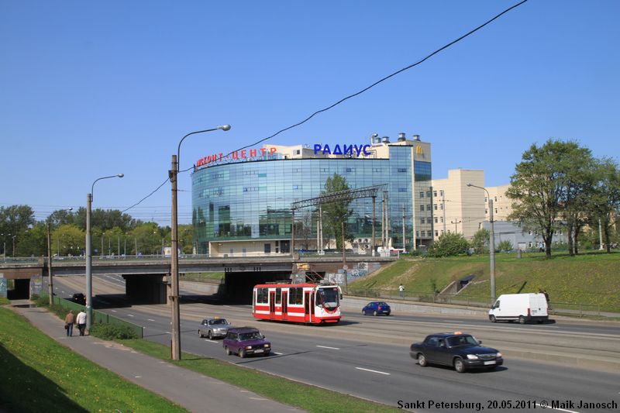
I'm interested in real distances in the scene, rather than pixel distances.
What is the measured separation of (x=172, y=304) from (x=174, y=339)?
1539mm

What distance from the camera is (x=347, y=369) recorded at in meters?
23.8

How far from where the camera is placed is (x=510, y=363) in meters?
23.3

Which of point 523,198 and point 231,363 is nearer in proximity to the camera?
point 231,363

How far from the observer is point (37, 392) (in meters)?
14.0

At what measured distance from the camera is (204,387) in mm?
19047

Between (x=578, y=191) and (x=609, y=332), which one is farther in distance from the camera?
(x=578, y=191)

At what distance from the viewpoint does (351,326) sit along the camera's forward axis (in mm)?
44281

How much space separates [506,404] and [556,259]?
50175 millimetres

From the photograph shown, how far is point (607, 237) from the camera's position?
6525 centimetres

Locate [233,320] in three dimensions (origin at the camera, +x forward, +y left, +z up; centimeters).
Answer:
(5412, 696, -1039)

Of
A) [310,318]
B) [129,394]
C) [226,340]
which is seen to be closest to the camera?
[129,394]

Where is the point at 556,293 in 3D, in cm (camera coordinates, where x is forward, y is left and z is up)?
(5319, -2211, -778)

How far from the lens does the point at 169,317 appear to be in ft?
210

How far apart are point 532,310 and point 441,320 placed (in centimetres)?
799

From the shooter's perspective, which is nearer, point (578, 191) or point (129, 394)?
point (129, 394)

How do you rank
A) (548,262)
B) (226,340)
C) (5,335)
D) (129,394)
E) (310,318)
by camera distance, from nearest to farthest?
1. (129,394)
2. (5,335)
3. (226,340)
4. (310,318)
5. (548,262)

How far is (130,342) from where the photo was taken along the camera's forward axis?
1373 inches

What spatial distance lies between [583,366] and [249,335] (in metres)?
15.6

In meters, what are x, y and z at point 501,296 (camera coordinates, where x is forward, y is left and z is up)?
(45.34, -14.65, -6.87)

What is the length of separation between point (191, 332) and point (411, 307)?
25587 mm

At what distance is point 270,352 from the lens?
3047 cm

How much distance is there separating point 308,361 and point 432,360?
628 cm
